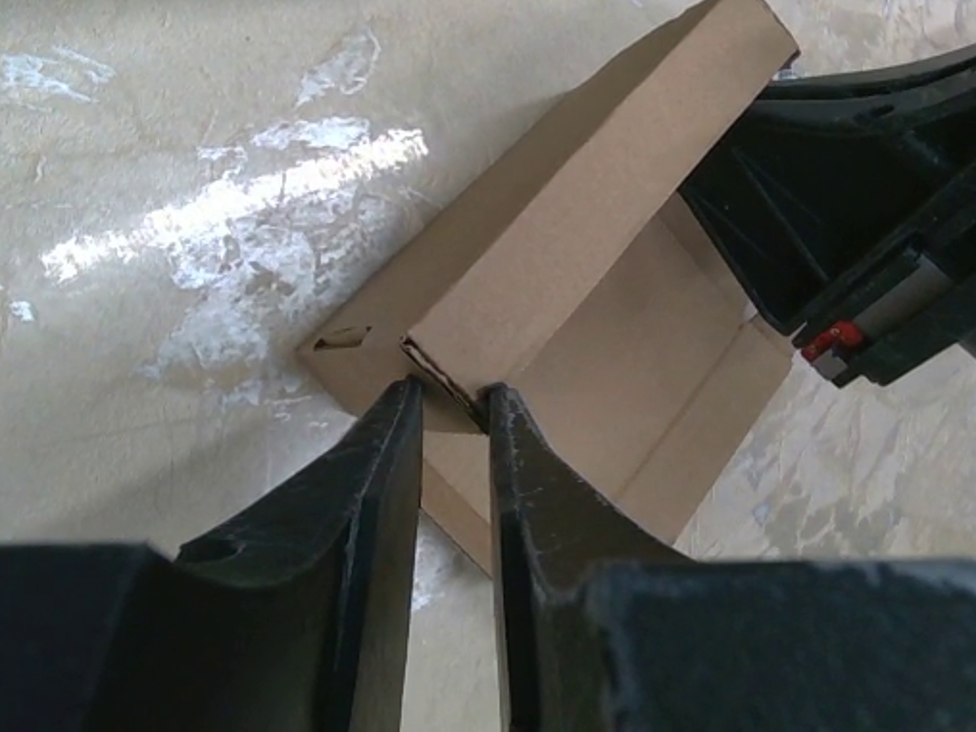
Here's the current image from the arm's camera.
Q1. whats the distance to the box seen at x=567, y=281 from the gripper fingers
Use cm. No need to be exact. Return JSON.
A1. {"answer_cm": 3}

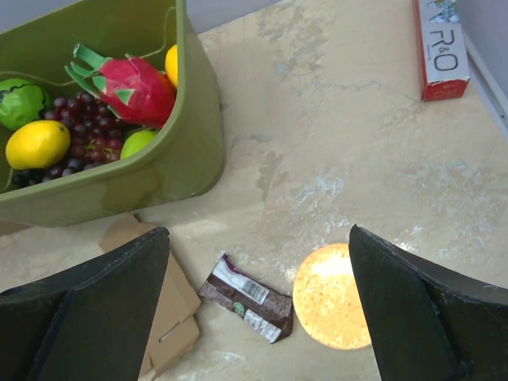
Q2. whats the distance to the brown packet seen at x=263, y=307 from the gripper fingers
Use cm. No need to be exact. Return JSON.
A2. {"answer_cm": 24}

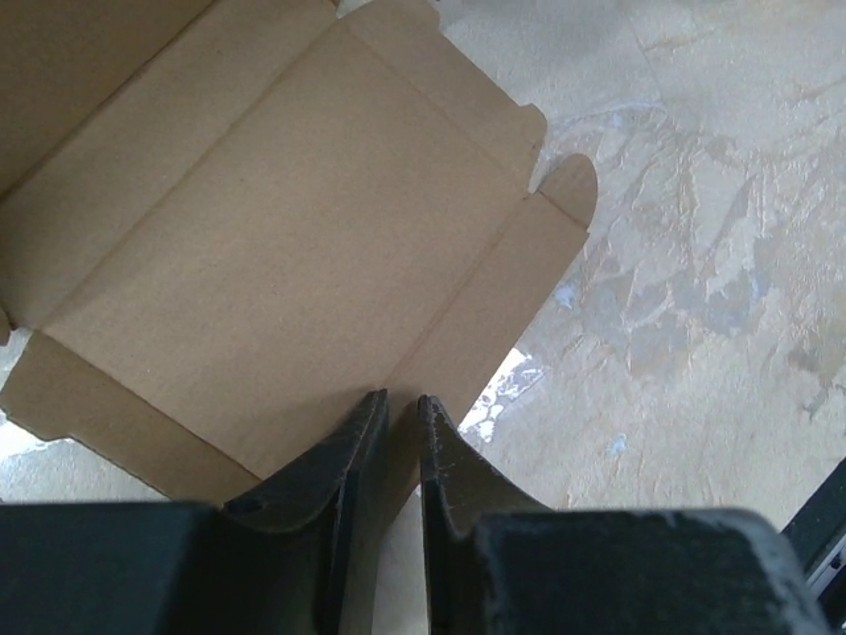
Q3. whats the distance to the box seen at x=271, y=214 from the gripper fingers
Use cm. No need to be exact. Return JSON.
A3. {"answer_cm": 7}

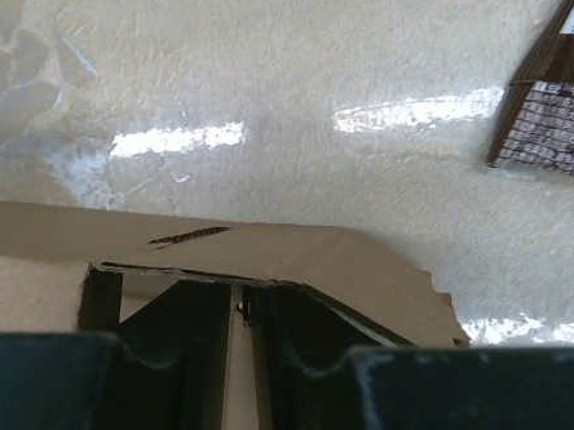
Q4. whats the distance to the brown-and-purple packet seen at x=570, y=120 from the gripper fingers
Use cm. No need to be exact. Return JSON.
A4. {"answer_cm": 9}

